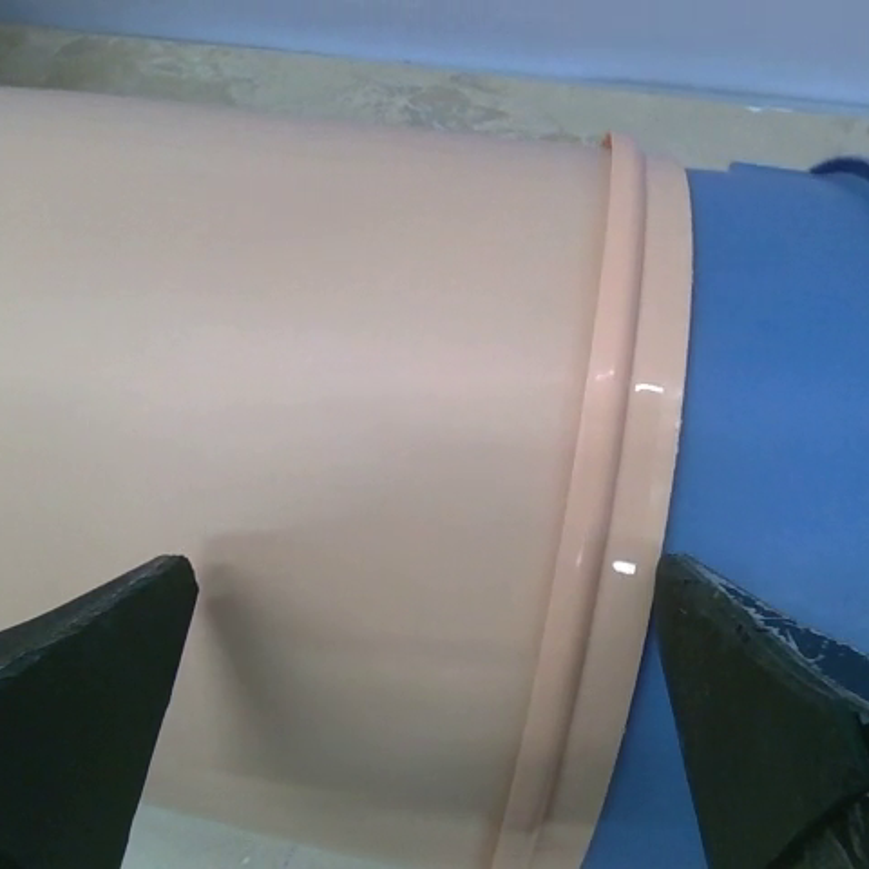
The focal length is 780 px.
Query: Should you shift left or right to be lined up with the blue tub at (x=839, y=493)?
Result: The answer is right.
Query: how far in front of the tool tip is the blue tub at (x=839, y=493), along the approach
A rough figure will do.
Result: About 1 cm, forward only.
